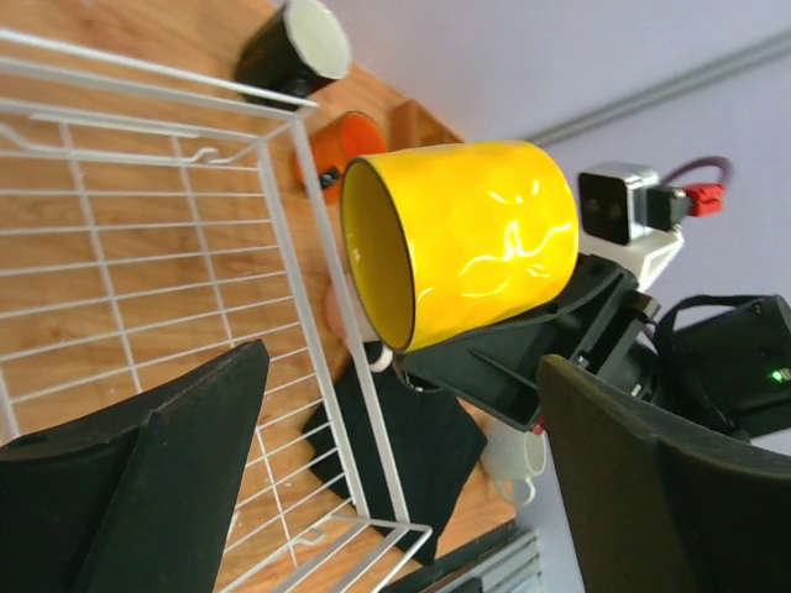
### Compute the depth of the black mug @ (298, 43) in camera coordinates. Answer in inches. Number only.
17.8

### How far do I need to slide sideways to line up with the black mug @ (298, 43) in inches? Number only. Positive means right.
-4.2

